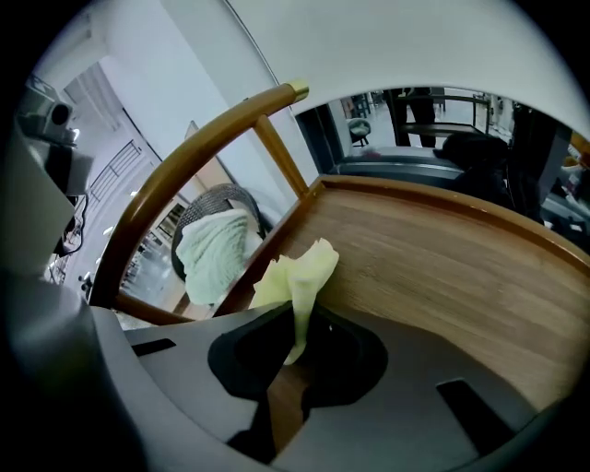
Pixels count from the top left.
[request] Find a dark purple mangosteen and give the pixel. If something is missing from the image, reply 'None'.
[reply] None
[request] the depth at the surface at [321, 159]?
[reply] 24.2 in
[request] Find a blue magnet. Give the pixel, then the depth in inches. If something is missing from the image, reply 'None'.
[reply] None
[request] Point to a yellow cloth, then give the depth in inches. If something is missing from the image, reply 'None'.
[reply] [300, 271], 4.6 in
